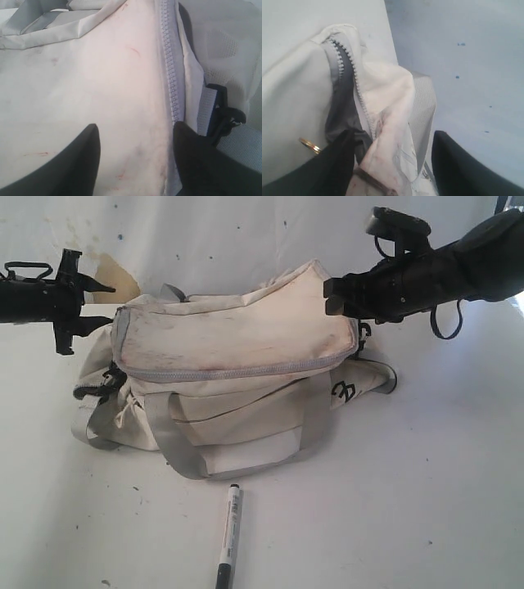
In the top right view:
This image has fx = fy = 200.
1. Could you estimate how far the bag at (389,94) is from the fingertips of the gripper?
76 millimetres.
